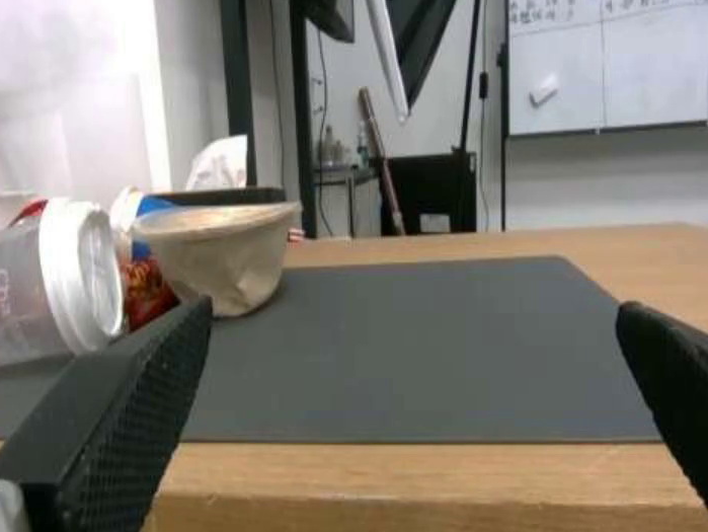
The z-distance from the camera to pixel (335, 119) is 288.5cm.
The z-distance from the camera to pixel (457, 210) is 276.9cm.
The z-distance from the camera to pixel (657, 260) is 51.3cm.
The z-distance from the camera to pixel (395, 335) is 36.1cm.
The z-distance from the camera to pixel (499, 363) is 29.3cm.
